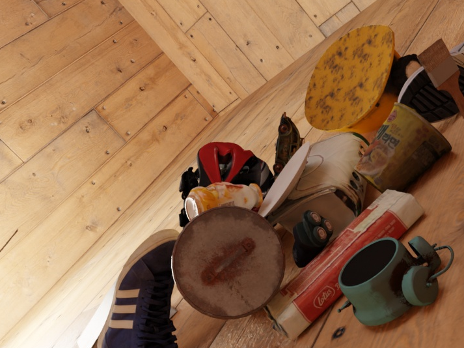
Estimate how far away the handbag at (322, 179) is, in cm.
91.0
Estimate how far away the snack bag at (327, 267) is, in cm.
72.6
